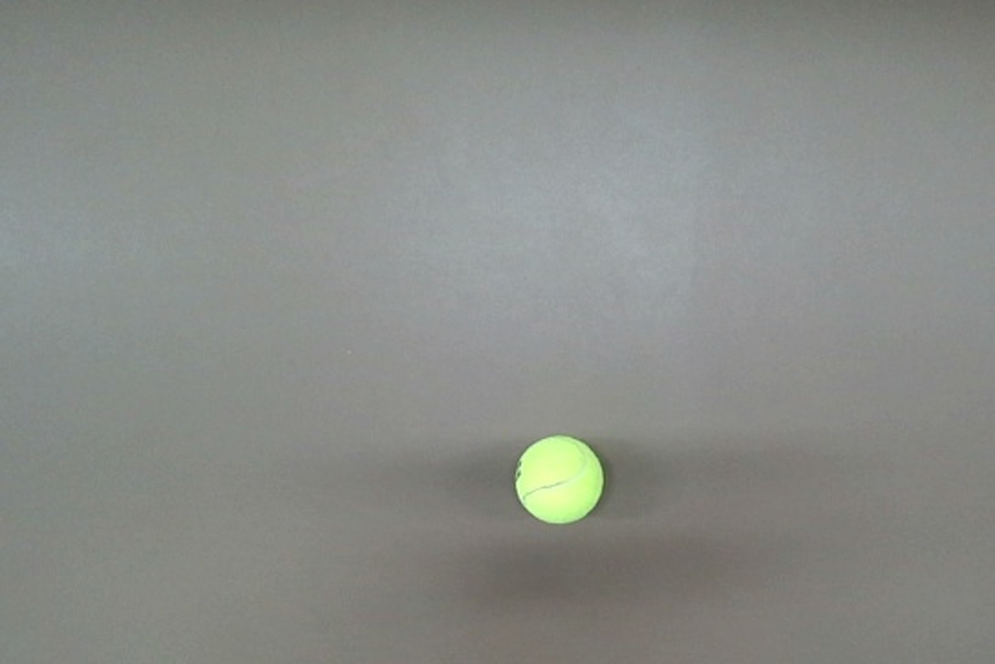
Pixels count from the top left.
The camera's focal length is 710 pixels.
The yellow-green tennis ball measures 2.4 inches across.
